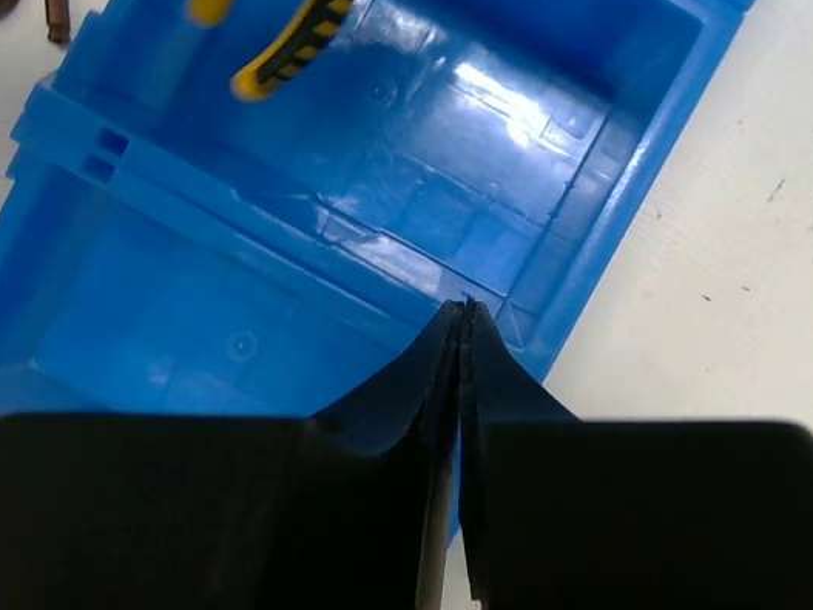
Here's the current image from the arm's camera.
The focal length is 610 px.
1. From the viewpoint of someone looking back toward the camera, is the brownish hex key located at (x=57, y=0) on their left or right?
right
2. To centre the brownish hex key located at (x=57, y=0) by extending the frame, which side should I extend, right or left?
left
